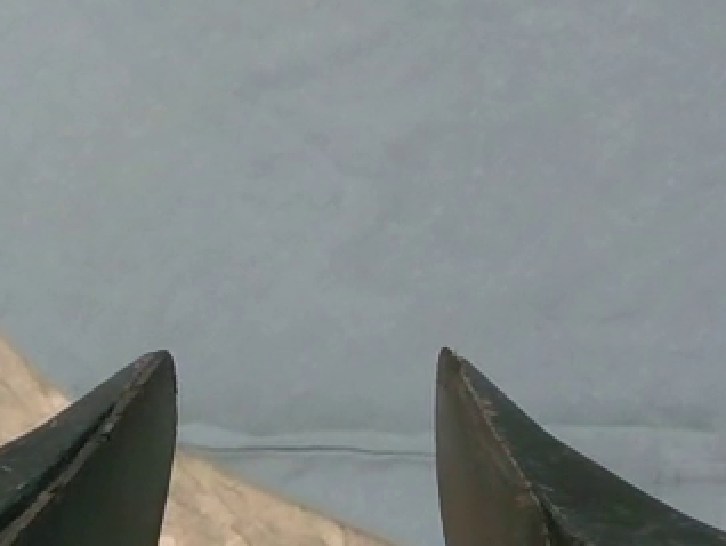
**From this vantage point, how far off is the spot at (x=462, y=526) (m)? A rough figure will do. Tell me briefly.**
I'd estimate 0.12 m.

**What distance separates the spot at (x=608, y=124) from the camera (m)? A rough figure will do. Tell me briefly.**
Depth: 0.32 m.

**I'm wondering how far the spot at (x=608, y=124) is from the spot at (x=138, y=474). Report lengths in m. A rough figure will do. Tell me briefly.**
Best guess: 0.25 m.

**How far does the spot at (x=110, y=350) lie from the point of view of this shot (m)? A rough figure will do. Tell me briefly.**
0.34 m.

**Depth reading at the spot at (x=236, y=26) (m)? A rough figure will do. Tell me briefly.**
0.35 m, roughly.

**Distance of the spot at (x=197, y=270) from camera < 0.68 m? Return a boolean.**
True

